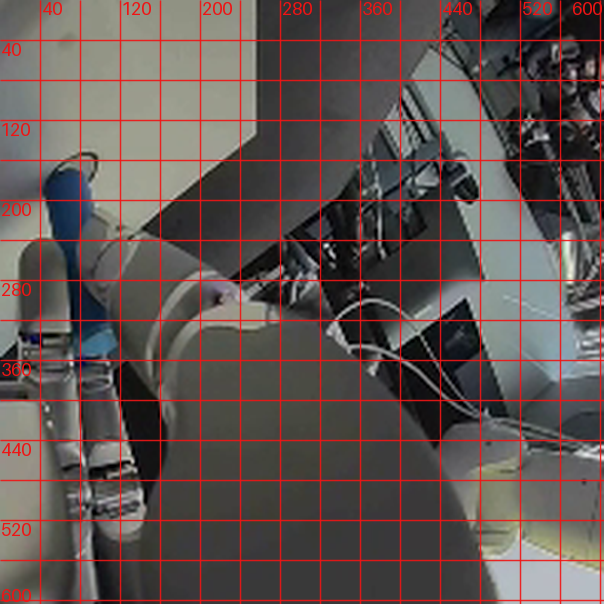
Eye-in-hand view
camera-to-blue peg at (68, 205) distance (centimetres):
12
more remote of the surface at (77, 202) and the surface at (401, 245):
surface at (401, 245)
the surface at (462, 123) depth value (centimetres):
316
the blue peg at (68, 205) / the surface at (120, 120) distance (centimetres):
3
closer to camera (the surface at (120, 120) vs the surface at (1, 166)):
surface at (1, 166)
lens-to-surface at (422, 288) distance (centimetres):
153
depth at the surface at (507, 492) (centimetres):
42
